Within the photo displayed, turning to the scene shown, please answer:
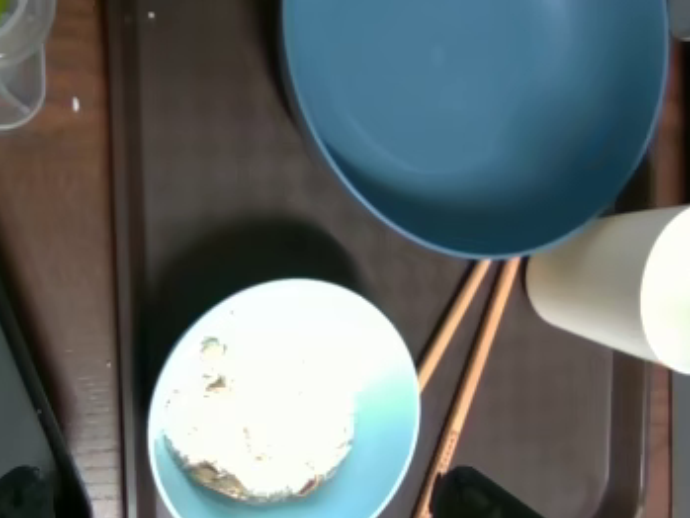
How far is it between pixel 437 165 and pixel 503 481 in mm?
179

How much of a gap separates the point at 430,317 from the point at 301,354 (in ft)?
0.26

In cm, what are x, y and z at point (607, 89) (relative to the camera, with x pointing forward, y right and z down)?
(35.0, 13.0, -8.5)

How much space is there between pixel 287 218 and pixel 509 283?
0.423 feet

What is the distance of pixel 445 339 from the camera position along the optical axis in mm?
344

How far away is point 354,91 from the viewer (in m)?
0.32

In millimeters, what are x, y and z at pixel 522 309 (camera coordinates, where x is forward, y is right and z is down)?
(372, 95, 28)

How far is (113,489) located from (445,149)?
0.23 meters

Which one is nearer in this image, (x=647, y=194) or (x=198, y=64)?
(x=198, y=64)

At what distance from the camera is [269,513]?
284 mm

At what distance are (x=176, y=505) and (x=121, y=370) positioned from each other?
6.4 cm

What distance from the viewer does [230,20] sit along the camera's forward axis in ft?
0.95

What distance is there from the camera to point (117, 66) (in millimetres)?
267

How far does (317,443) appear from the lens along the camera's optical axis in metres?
0.30

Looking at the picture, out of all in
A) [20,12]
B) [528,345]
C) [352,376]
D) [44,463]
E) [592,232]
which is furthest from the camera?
[528,345]

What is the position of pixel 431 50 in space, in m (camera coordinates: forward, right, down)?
(0.338, 0.042, -0.105)

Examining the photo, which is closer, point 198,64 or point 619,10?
point 198,64

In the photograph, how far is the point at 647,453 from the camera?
15.94 inches

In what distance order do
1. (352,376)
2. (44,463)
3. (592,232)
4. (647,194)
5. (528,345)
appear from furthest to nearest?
(647,194)
(528,345)
(592,232)
(352,376)
(44,463)

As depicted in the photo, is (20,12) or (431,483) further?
(431,483)

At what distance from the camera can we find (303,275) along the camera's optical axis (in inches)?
12.27

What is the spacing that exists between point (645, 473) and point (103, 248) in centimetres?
33.5

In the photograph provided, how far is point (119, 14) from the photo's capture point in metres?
0.27
